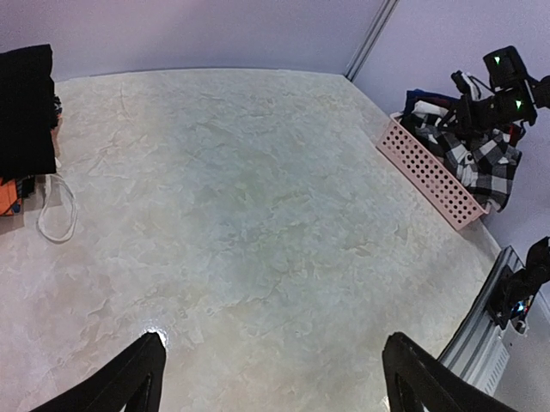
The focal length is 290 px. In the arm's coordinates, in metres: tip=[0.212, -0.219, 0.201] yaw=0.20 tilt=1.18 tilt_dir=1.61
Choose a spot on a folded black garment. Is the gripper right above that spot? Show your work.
Folded black garment: pixel (27, 112)
Spot straight below the gripper: (197, 385)
Offset right in the picture: about -0.267 m
Offset up in the picture: about 0.222 m
Picture right, in the arm's axes = (cos(yaw), sin(yaw)) = (cos(0.20), sin(0.20)) = (0.980, 0.199)
Picture up, in the arm's axes = (-sin(yaw), cos(yaw)) = (-0.199, 0.980)
Move = offset right * picture right + offset up * picture up = -0.267 * (0.980, 0.199) + 0.222 * (-0.199, 0.980) = (-0.306, 0.164) m
New position = tip + move = (0.212, -0.219) + (-0.306, 0.164) = (-0.094, -0.055) m
Length of the move = sqrt((-0.306)^2 + 0.164^2) = 0.347 m
Lined up (within 0.02 m)? 0.347 >= 0.02, so no
